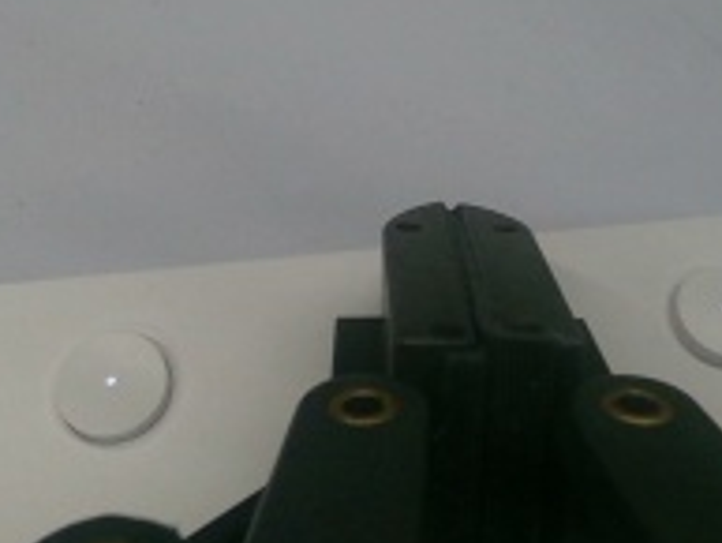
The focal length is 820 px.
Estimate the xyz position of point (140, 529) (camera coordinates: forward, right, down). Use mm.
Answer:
(61, -16, 19)

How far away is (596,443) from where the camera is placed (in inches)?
2.63

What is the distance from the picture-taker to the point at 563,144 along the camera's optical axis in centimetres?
16.6

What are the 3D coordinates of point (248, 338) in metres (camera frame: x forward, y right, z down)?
(0.111, -0.015, 0.009)

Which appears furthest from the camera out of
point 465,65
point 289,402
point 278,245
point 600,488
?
point 465,65

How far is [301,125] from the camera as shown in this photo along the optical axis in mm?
164

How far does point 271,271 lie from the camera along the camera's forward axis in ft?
0.383

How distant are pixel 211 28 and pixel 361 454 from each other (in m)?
0.132

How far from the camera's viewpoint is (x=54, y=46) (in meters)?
0.169

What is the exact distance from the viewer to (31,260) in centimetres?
14.6

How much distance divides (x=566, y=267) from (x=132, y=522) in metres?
0.078

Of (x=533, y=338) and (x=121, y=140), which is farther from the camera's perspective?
(x=121, y=140)

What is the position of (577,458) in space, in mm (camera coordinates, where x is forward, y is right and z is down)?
(69, 18, 16)

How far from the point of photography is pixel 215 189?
155 millimetres

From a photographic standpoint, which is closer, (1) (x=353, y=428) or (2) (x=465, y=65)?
(1) (x=353, y=428)

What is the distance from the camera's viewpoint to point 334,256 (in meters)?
0.113

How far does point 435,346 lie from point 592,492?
1.9 cm

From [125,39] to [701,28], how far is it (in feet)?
0.427

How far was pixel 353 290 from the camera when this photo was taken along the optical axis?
0.108 m

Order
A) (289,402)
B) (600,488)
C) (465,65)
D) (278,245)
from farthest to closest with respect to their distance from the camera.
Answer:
1. (465,65)
2. (278,245)
3. (289,402)
4. (600,488)

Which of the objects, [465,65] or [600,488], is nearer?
[600,488]

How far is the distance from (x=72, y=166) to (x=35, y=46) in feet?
0.108
